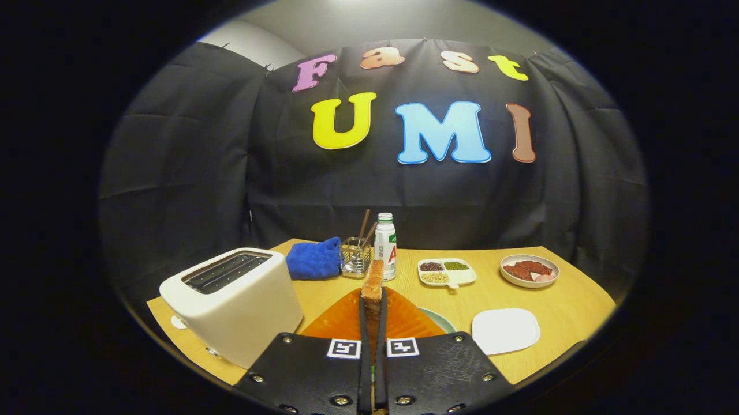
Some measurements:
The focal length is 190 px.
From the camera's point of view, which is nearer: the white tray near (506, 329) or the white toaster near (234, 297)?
the white toaster

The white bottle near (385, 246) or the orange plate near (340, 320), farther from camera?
the white bottle

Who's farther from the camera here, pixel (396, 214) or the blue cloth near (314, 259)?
pixel (396, 214)

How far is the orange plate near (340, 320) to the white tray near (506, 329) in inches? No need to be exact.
about 14 in

